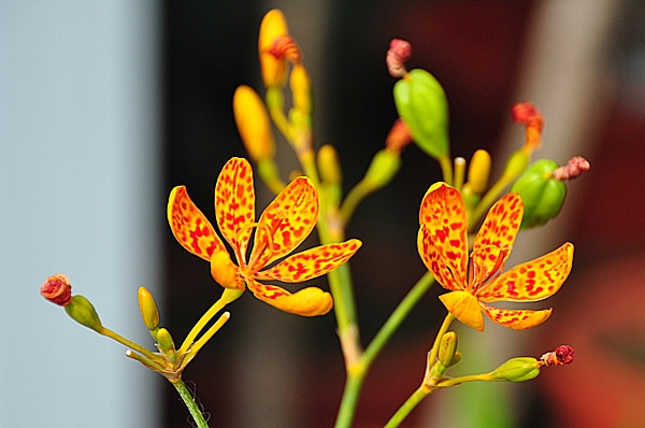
the green seed pod at <424, 111> physical width = 1.2 centimeters.
the green seed pod at <424, 111> estimated length = 2.2 centimeters.
